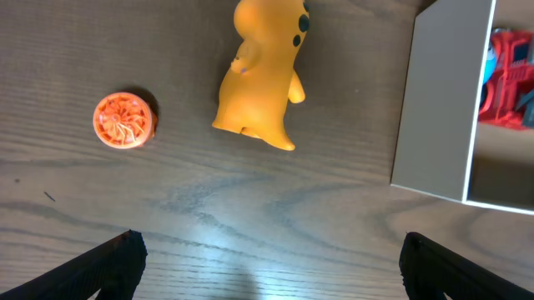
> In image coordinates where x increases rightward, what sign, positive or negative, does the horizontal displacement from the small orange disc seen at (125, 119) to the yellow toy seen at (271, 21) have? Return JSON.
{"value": "positive"}
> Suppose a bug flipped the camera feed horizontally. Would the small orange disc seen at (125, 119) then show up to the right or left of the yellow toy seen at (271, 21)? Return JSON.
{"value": "right"}
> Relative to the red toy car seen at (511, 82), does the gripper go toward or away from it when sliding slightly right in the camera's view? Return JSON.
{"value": "toward"}
